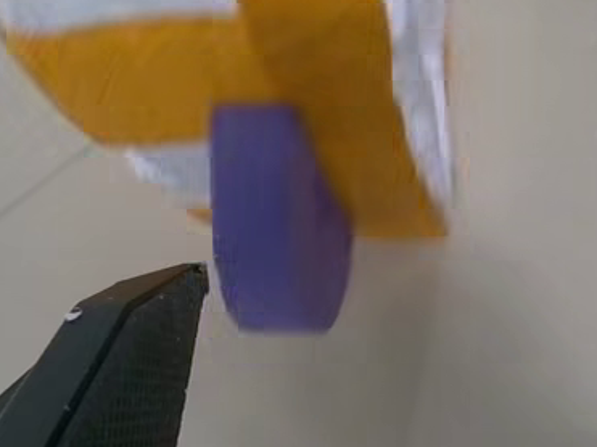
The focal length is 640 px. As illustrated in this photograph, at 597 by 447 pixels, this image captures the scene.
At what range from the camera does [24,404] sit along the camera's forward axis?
0.067 metres

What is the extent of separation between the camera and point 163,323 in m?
0.087

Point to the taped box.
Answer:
[317,8]

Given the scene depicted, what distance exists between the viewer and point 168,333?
8.8cm

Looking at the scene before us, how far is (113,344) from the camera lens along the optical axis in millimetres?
73

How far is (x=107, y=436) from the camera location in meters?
0.069

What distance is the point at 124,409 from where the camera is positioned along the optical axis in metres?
0.073

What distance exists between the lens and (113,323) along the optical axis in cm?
7.6

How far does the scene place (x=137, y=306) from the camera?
0.080 meters
